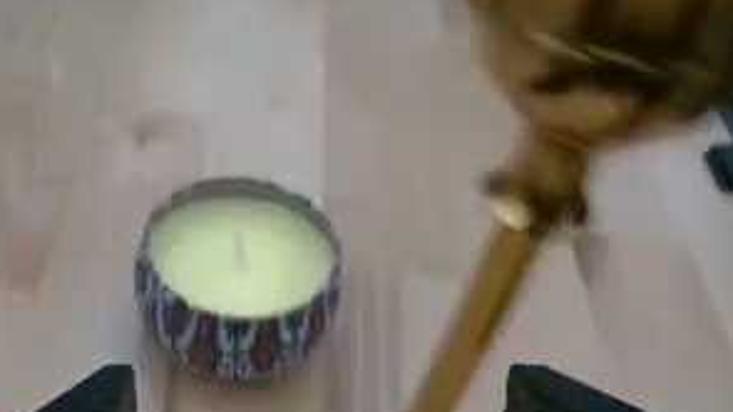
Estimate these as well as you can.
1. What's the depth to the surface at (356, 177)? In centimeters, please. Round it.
32 centimeters.
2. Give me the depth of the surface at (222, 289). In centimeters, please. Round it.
22 centimeters.
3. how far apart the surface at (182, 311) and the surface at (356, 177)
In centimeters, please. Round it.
12 centimeters.
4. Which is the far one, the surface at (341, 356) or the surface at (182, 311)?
The surface at (341, 356).
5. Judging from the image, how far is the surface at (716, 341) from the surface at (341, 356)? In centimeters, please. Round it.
13 centimeters.
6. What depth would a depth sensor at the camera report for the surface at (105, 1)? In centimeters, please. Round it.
38 centimeters.
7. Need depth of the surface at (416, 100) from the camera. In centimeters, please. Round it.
37 centimeters.
